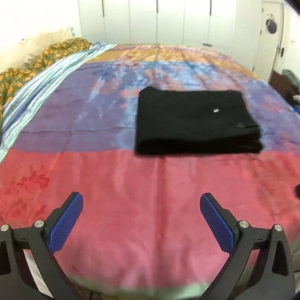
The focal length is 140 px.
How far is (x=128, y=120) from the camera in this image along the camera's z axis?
347 millimetres

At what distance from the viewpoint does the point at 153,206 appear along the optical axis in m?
0.199

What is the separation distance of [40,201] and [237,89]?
748 millimetres

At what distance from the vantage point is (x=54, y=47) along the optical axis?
695 millimetres

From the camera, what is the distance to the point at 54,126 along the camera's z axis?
1.084 ft

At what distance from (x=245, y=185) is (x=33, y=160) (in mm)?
452

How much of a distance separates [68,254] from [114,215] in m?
0.095

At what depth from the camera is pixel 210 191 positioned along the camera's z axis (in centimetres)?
21.3

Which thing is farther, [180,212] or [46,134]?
[46,134]

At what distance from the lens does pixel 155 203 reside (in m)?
0.203

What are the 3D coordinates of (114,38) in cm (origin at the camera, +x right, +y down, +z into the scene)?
(-51.2, -171.4, 164.7)

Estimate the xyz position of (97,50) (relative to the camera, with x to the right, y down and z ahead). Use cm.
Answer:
(-44.7, -88.9, 97.8)

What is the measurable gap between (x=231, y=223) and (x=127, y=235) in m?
0.149

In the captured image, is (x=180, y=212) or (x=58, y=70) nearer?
(x=180, y=212)

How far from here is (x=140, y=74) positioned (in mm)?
543

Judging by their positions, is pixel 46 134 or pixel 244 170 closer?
pixel 244 170

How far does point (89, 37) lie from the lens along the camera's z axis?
1.572m
